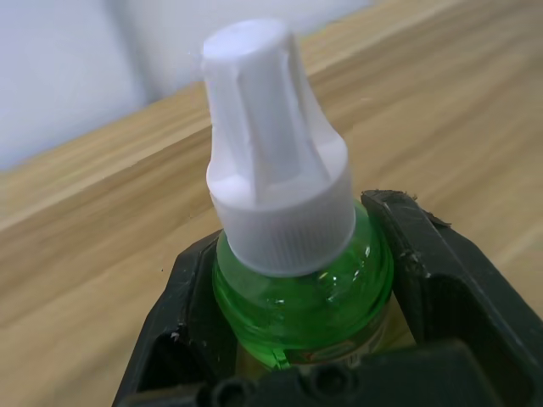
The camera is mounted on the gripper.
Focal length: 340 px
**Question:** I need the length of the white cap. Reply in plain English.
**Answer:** Roughly 0.049 meters.

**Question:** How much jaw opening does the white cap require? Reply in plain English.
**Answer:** About 0.025 meters across.

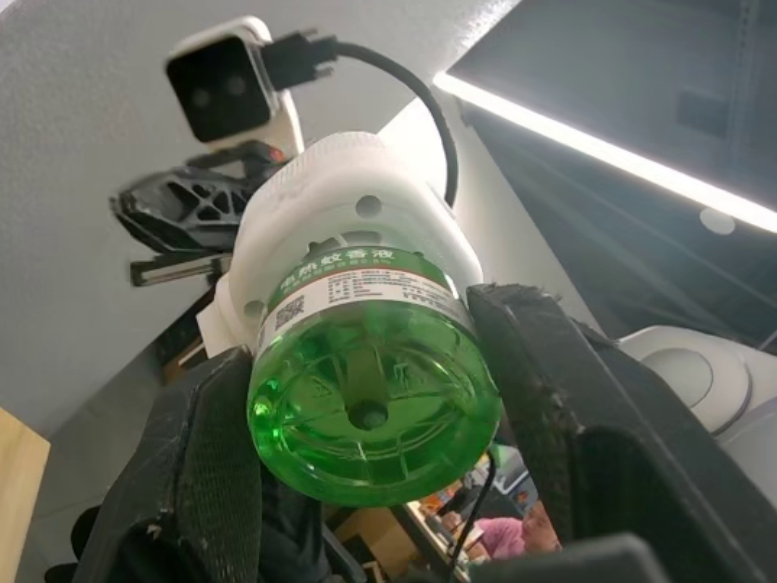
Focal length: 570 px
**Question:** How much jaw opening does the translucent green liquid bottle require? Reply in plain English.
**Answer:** About 0.040 meters across.

